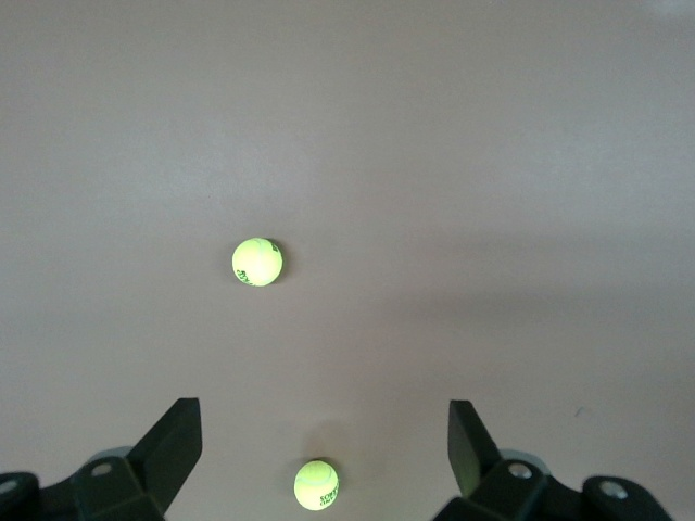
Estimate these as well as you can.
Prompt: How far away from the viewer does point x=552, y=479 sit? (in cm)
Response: 11.2 cm

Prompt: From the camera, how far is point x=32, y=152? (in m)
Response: 0.610 m

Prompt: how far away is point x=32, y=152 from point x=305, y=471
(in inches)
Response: 24.6 in

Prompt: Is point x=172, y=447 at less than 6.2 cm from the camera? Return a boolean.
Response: false

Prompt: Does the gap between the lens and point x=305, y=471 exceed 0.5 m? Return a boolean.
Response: true

